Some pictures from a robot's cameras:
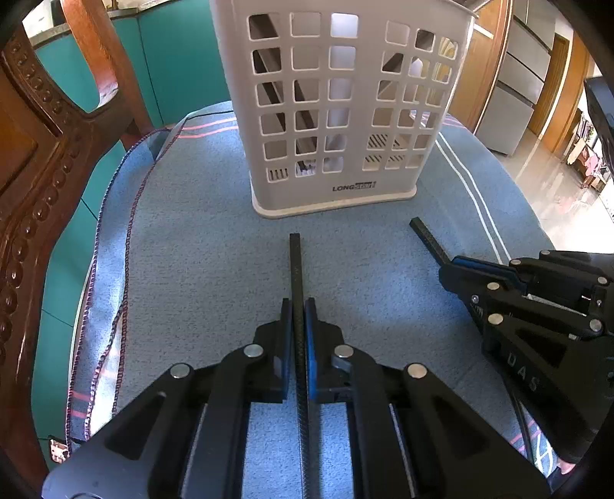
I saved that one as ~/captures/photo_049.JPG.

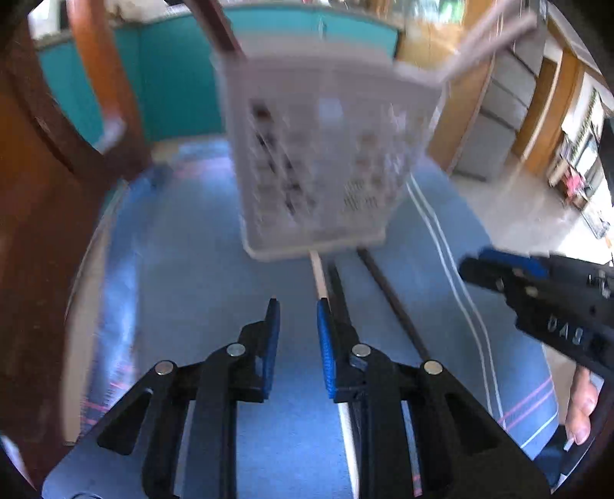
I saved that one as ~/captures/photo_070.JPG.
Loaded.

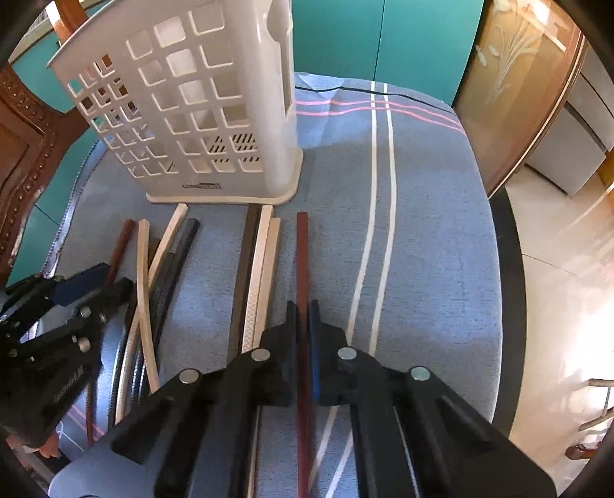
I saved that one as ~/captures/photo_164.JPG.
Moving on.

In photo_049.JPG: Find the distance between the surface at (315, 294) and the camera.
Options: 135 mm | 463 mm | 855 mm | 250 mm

135 mm

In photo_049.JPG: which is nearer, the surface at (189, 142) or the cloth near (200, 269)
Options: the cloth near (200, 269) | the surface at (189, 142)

the cloth near (200, 269)

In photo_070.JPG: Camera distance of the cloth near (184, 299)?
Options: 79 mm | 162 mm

162 mm

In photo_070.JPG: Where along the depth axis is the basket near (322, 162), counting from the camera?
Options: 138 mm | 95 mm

138 mm

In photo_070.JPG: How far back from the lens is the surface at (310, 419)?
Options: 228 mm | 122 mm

122 mm

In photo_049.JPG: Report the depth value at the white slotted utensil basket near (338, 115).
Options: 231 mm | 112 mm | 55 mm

112 mm

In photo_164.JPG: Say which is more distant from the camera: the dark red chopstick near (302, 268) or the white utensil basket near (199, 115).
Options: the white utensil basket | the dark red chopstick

the dark red chopstick

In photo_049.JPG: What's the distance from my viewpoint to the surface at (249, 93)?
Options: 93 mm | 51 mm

93 mm

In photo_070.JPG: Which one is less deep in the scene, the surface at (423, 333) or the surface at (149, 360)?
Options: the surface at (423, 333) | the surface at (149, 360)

the surface at (149, 360)

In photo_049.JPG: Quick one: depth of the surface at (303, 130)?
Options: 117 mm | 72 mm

117 mm

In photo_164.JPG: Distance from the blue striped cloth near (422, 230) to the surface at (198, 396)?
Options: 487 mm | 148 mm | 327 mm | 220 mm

148 mm

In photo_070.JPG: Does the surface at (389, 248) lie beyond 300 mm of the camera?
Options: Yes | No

No

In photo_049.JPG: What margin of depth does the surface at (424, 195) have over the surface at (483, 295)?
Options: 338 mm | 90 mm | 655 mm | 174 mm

90 mm

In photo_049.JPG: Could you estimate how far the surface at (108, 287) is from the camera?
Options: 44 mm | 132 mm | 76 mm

132 mm

